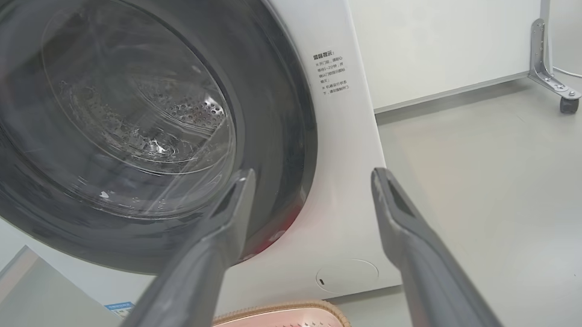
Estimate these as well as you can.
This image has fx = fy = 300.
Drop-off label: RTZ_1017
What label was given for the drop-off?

RTZ_1017

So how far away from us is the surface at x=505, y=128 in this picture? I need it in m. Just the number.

0.873

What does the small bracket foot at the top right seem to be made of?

It seems to be made of grey metal, with a dark tip at the bottom.

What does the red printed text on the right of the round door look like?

The printed text there is black rather than red, set in a few short lines on the white front.

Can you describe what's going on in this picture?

A gripper with two grey fingers is pointing towards the front of a white washing machine with a round, dark-rimmed door. Part of a pinkish-orange object with holes shows at the bottom edge. To the right there is a pale floor, with a white panel and a small metal foot beyond it.

